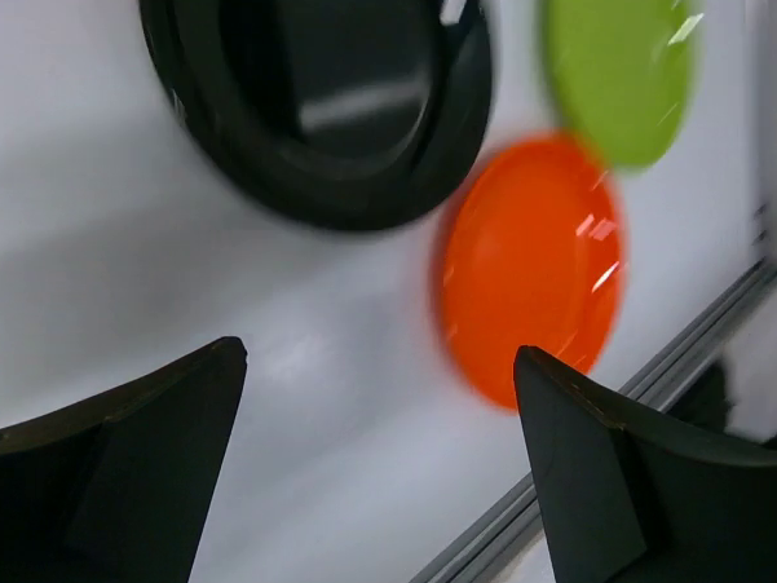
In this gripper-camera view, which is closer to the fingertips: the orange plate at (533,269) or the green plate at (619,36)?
the orange plate

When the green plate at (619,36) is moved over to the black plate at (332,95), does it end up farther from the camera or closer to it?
closer

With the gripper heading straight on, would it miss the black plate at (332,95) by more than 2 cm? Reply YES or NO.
YES

